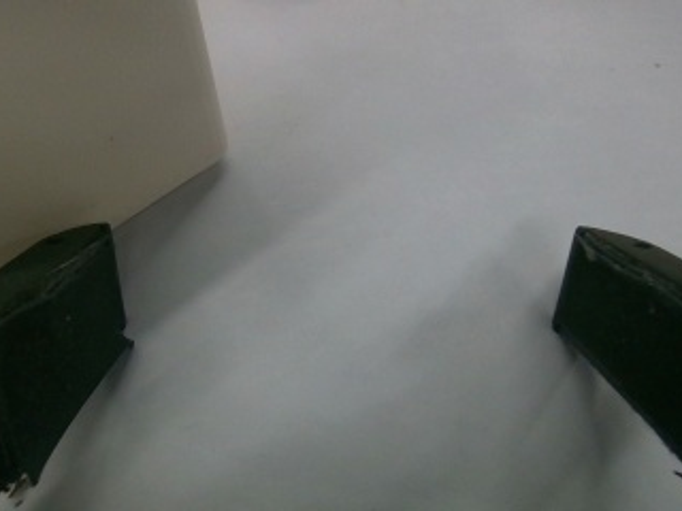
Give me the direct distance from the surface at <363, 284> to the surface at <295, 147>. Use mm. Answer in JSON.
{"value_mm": 39}

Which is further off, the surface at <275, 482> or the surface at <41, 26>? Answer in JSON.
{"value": "surface at <275, 482>"}

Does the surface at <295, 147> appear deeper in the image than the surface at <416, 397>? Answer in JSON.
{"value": true}

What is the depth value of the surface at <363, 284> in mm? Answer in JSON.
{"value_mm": 101}

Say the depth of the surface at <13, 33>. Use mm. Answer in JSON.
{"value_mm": 60}

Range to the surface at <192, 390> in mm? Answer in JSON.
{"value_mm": 89}

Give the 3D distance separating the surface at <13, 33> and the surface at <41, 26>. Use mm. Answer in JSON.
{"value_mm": 4}

